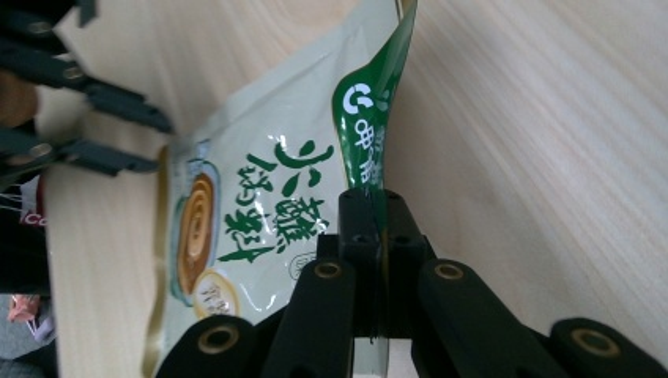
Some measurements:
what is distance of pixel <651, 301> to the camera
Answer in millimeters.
103 millimeters
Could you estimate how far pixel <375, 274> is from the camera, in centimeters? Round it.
8 centimeters
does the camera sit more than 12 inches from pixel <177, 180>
no
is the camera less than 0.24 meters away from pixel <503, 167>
yes
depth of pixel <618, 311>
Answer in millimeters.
105 millimeters
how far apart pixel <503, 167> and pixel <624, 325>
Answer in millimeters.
61 millimeters
